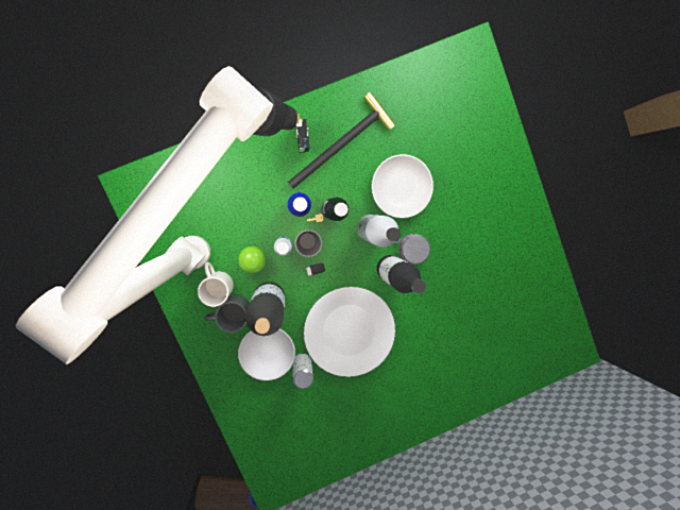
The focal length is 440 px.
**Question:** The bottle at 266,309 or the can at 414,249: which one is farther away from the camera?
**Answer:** can

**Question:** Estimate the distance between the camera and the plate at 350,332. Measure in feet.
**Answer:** 4.2

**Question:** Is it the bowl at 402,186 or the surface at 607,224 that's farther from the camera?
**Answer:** surface at 607,224

